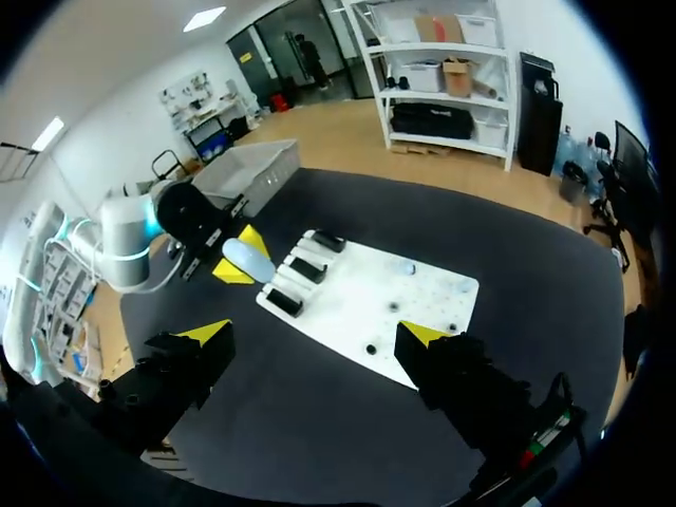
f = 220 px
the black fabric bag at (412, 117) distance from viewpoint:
1.59 m
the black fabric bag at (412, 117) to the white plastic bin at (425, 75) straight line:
0.47 m
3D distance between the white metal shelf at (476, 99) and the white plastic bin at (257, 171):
1.54 m
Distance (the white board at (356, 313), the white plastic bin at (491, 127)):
1.84 m
